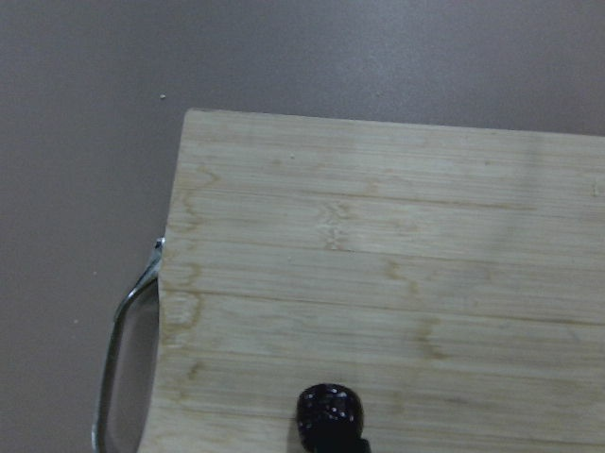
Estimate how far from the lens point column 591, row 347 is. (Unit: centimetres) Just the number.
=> 17.9
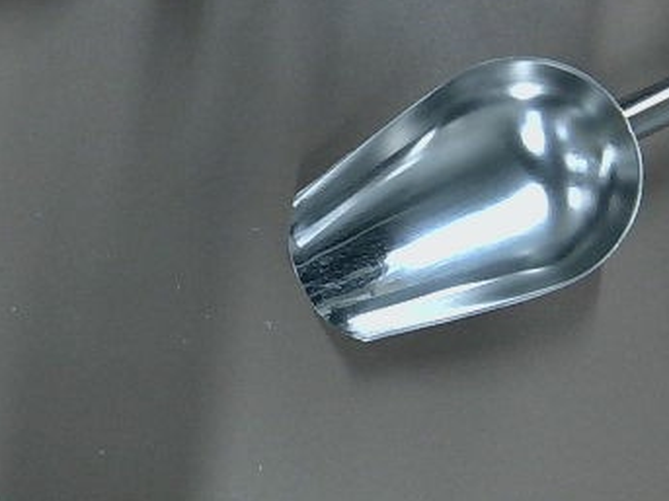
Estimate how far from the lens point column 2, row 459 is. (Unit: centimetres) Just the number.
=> 38.8
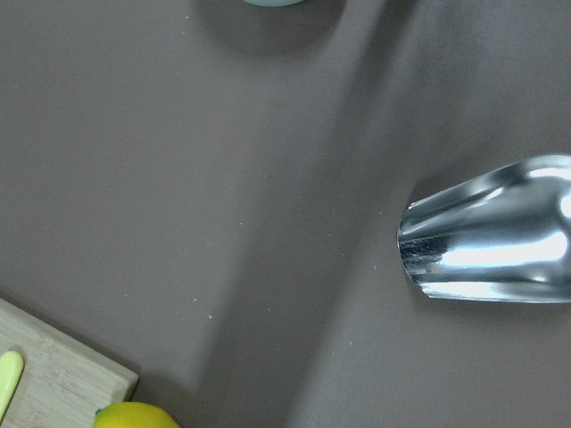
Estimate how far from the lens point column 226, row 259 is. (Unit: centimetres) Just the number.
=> 35.0
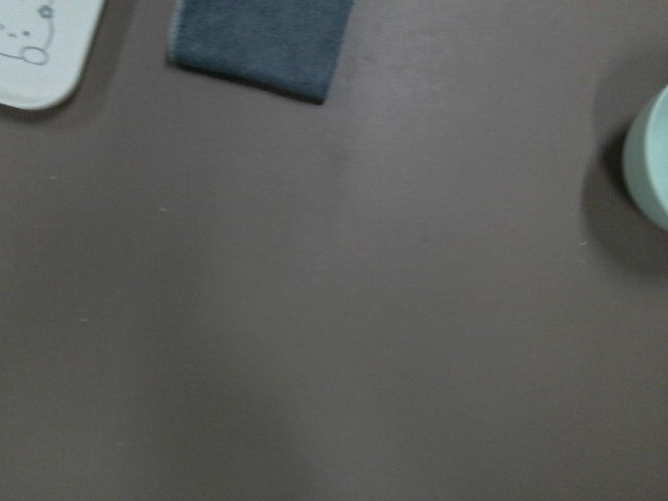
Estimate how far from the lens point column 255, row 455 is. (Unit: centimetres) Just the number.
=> 35.4
